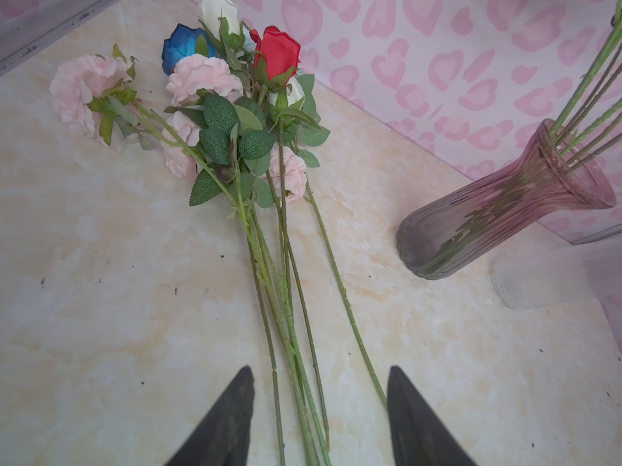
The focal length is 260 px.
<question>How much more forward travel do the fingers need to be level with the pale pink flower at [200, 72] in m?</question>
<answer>about 0.233 metres</answer>
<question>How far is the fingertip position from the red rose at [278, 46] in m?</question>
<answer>about 0.314 metres</answer>
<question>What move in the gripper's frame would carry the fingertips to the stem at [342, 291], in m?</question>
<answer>right by 0.033 metres, down by 0.120 metres and forward by 0.198 metres</answer>
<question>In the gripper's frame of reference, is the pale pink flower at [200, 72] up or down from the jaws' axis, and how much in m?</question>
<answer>up by 0.104 metres</answer>
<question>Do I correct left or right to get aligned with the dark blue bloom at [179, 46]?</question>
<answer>left</answer>
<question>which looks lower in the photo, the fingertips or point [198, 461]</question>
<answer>point [198, 461]</answer>
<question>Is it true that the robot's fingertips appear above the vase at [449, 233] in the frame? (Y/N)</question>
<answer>N</answer>
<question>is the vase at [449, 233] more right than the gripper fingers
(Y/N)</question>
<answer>Y</answer>
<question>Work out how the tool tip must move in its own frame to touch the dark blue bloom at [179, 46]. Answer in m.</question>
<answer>left by 0.163 metres, up by 0.134 metres and forward by 0.316 metres</answer>
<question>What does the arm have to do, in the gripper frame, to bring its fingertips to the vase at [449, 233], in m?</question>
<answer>right by 0.175 metres, down by 0.067 metres and forward by 0.241 metres</answer>
